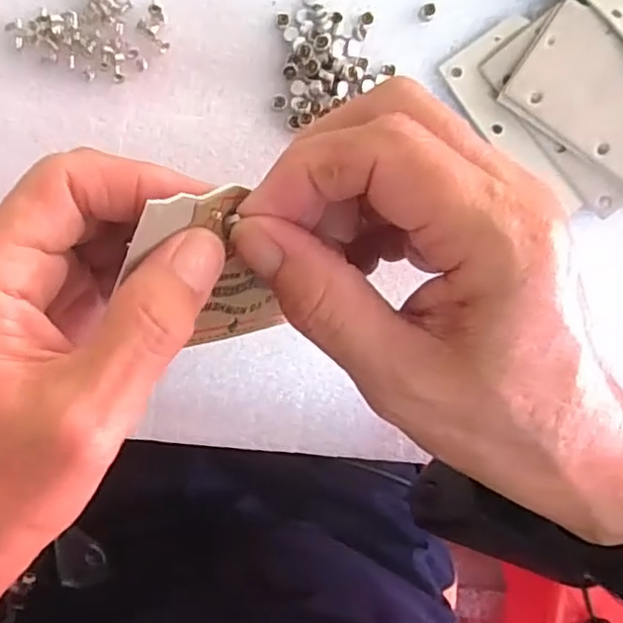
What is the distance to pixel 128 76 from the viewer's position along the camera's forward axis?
0.848 ft

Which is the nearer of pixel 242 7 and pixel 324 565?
pixel 242 7

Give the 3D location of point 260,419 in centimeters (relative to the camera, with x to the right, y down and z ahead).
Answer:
(-2.4, 4.7, 26.9)

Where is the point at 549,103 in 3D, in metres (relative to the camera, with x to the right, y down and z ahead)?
(0.095, -0.087, 0.291)

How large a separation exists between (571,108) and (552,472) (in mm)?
176

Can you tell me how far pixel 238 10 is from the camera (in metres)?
0.272

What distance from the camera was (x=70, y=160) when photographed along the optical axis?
156mm

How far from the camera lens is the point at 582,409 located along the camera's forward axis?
177 mm

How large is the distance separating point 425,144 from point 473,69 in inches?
6.01

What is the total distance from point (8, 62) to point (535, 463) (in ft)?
0.808

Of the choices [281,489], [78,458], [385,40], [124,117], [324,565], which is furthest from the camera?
[281,489]

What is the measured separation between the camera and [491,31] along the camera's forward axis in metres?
0.297

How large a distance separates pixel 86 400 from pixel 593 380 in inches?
5.18

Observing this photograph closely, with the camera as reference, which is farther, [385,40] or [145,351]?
[385,40]

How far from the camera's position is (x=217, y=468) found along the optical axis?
0.425 m

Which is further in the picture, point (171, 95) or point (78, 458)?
point (171, 95)

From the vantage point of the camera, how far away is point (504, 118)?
29.3 cm

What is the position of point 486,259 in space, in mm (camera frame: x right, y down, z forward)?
(39, -12, 158)

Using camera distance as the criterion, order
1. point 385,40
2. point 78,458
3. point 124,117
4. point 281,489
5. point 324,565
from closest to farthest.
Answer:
point 78,458, point 124,117, point 385,40, point 324,565, point 281,489

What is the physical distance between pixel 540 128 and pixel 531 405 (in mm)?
163

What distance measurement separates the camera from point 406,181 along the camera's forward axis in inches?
6.24

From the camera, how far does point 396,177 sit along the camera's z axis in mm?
159

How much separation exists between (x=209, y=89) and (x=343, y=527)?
0.983 feet
